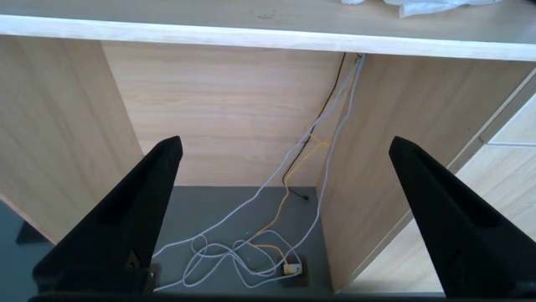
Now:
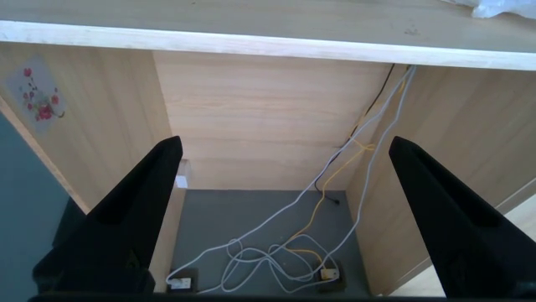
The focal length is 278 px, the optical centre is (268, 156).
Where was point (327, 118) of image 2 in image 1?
[285, 113]
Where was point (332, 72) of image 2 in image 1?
[283, 67]
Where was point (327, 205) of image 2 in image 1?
[294, 201]
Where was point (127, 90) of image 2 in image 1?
[64, 83]
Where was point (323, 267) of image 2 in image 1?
[285, 262]
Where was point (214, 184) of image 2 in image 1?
[183, 181]
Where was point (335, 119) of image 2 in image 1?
[293, 114]
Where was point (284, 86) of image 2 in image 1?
[237, 81]
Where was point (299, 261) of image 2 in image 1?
[262, 256]
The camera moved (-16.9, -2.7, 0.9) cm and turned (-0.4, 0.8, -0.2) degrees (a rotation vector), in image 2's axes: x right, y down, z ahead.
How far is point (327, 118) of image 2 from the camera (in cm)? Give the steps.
Same point in image 1: (285, 113)
Lens distortion: small
Corrected for the turn = (285, 113) rotated by (0.4, -0.8, 0.2) degrees = (281, 111)
Disparity in x = 281 − 327 = -46 px
Pixels from centre = 281 − 268 = 13 px
Depth = (focal length × move right − pixels from centre × move ahead) ÷ disparity = (278 × (-16.9) − 13 × 0.9) ÷ (-46) = (-4698.2 − 11.7) ÷ (-46) = -4709.9 ÷ (-46) = 102.4 cm
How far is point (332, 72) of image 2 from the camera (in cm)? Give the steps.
Same point in image 1: (283, 67)
Lens distortion: small
Corrected for the turn = (283, 67) rotated by (0.4, -0.8, 0.2) degrees = (279, 65)
Disparity in x = 279 − 332 = -53 px
Pixels from centre = 279 − 268 = 11 px
Depth = (focal length × move right − pixels from centre × move ahead) ÷ disparity = (278 × (-16.9) − 11 × 0.9) ÷ (-53) = (-4698.2 − 9.9) ÷ (-53) = -4708.1 ÷ (-53) = 88.8 cm
